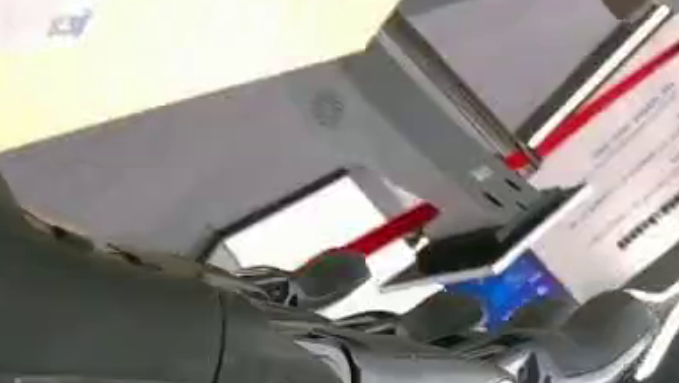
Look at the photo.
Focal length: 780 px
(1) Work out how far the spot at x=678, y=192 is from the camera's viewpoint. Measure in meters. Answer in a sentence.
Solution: The distance from the camera to the spot at x=678, y=192 is 6.23 m.
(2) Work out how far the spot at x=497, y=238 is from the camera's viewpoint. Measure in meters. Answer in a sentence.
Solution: The distance from the camera to the spot at x=497, y=238 is 1.57 m.
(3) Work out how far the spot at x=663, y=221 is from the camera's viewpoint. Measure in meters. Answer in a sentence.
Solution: The distance from the camera to the spot at x=663, y=221 is 6.34 m.
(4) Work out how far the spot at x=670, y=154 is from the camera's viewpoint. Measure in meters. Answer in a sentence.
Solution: The distance from the camera to the spot at x=670, y=154 is 6.21 m.
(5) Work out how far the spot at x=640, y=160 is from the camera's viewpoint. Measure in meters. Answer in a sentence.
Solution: The distance from the camera to the spot at x=640, y=160 is 6.38 m.
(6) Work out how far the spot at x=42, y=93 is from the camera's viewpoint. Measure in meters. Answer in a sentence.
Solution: The distance from the camera to the spot at x=42, y=93 is 0.56 m.
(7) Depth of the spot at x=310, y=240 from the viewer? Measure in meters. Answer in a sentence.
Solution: The depth of the spot at x=310, y=240 is 3.92 m.
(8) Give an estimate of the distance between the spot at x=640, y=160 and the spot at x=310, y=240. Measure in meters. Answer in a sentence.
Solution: The segment joining the spot at x=640, y=160 and the spot at x=310, y=240 has a length of 3.69 m.
